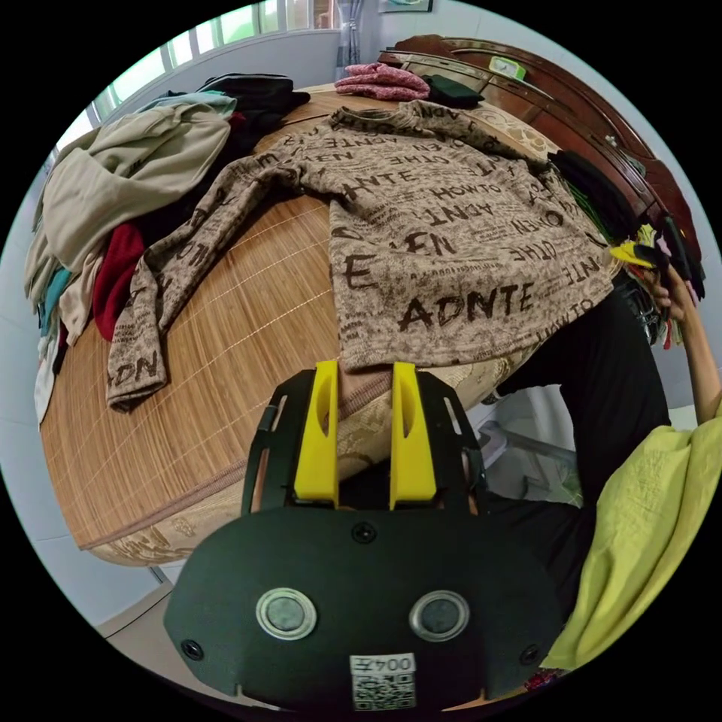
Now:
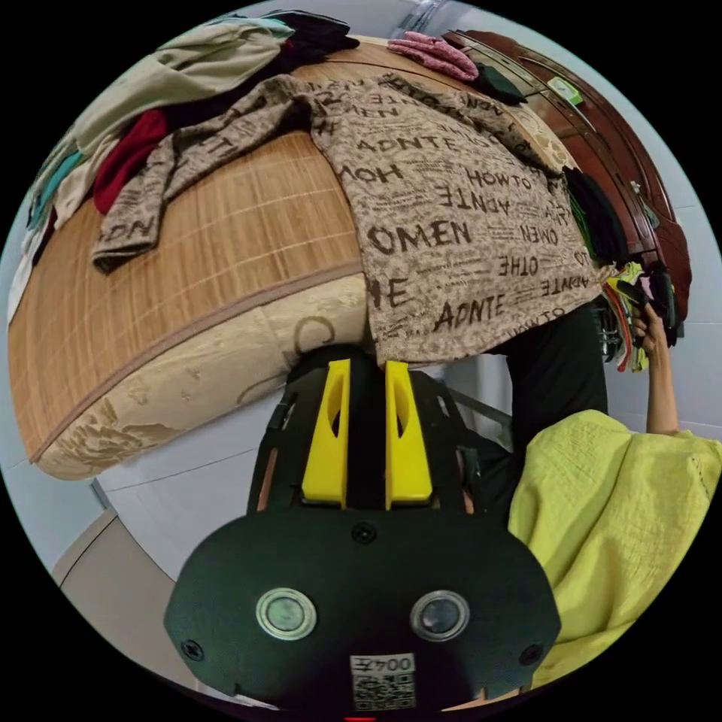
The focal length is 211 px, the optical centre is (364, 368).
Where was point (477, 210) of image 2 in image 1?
[455, 221]
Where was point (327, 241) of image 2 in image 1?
[296, 299]
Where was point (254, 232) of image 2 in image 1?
[228, 306]
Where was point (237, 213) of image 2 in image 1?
[213, 291]
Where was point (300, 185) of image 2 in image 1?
[266, 251]
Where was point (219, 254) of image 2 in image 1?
[201, 333]
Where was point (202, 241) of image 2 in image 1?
[187, 323]
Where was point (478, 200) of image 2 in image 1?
[454, 211]
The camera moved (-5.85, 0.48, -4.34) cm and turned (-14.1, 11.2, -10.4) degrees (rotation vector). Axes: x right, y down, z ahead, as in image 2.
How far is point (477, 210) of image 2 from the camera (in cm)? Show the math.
Same point in image 1: (455, 221)
Lens distortion: too large to triangulate
Depth by eye ~ 29.2 cm
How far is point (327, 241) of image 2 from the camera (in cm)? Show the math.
Same point in image 1: (296, 299)
Lens distortion: too large to triangulate
Depth by eye ~ 24.2 cm
